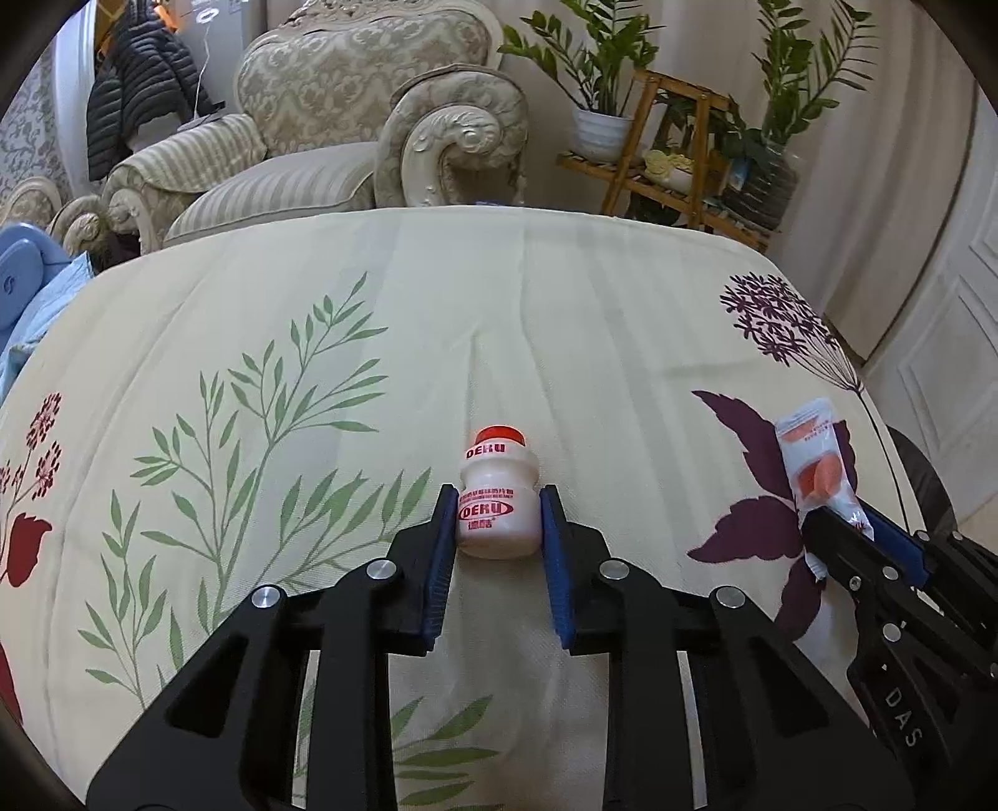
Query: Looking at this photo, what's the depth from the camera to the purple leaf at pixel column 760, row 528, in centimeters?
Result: about 12.1 cm
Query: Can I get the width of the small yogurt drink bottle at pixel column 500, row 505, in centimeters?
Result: about 2.2 cm
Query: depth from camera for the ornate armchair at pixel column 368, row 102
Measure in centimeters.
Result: about 97.0 cm
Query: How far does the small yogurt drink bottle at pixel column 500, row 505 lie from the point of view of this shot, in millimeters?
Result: about 104 mm
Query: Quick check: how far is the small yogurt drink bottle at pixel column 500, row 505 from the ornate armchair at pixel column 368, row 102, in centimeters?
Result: about 144.7 cm
